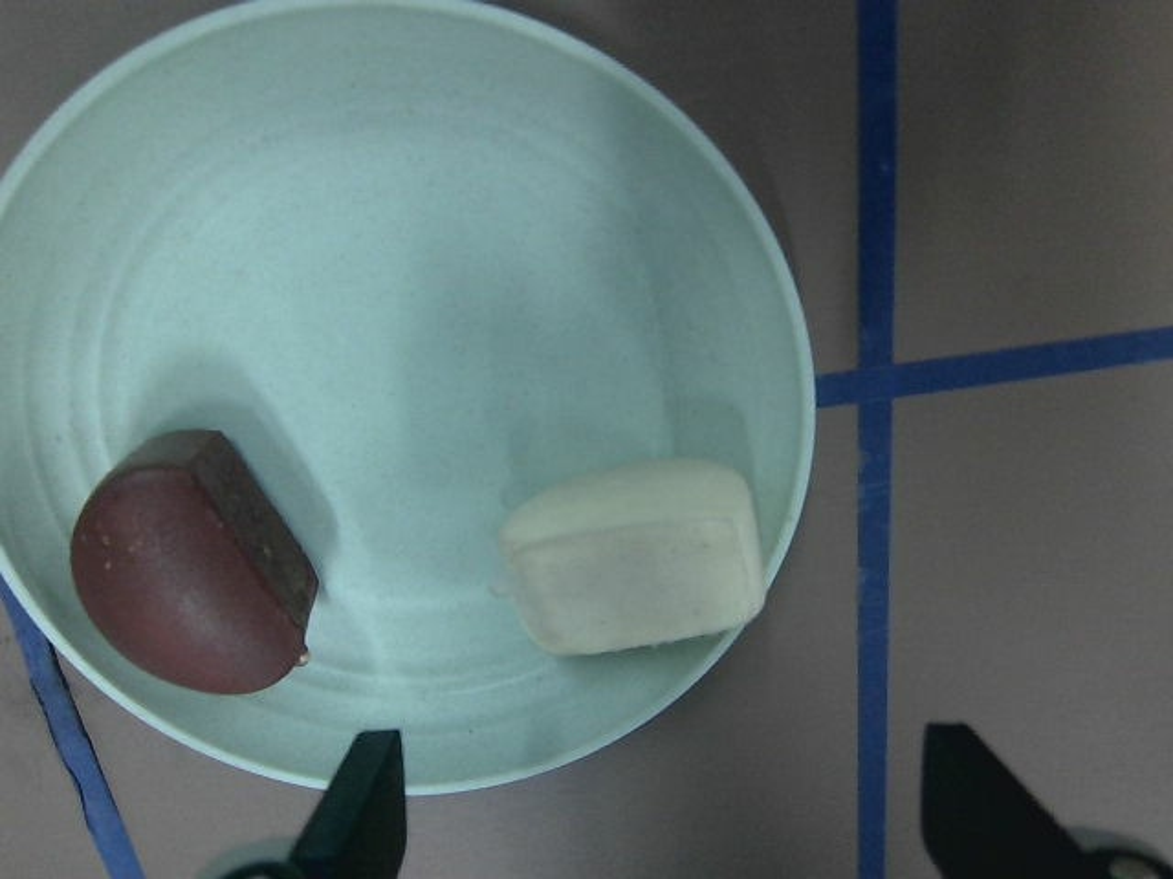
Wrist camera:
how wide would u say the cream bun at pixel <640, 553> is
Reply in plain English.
About 6.1 cm, judging by the image.
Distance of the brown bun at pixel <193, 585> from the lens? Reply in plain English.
Somewhere near 19.2 cm.
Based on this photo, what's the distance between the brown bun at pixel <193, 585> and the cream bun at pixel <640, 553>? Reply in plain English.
About 10.2 cm apart.
